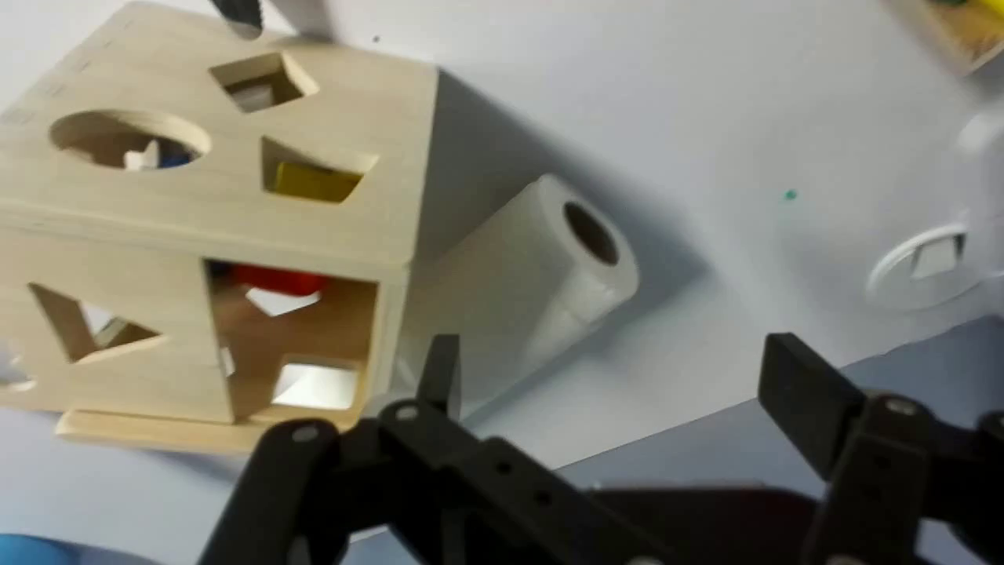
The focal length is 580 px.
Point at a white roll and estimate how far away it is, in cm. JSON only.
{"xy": [503, 283], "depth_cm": 30.4}
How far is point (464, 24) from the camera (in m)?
0.268
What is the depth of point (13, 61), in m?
0.280
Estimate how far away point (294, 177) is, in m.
0.222
